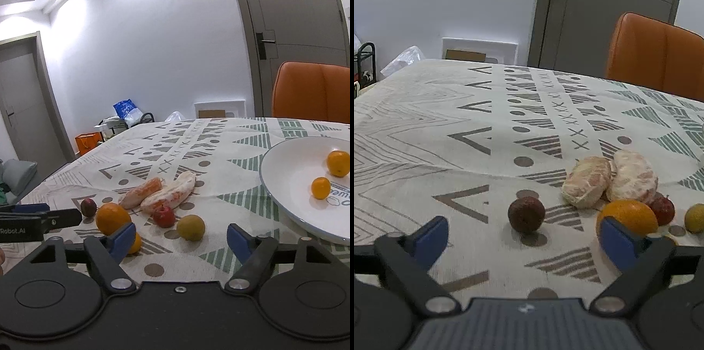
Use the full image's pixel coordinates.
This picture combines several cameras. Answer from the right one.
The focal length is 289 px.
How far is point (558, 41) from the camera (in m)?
1.648
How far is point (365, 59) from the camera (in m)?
1.538
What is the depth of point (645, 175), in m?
0.251
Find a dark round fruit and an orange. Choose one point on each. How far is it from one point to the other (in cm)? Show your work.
Dark round fruit: at (527, 214), depth ≈ 19.1 cm
Orange: at (627, 216), depth ≈ 17.5 cm
Gap across the image ≈ 6.5 cm
Depth gap = 19.1 - 17.5 = 1.6 cm
Distance = sqrt(gap across the image^2 + depth gap^2) = sqrt(6.5^2 + 1.6^2) = 6.7 cm
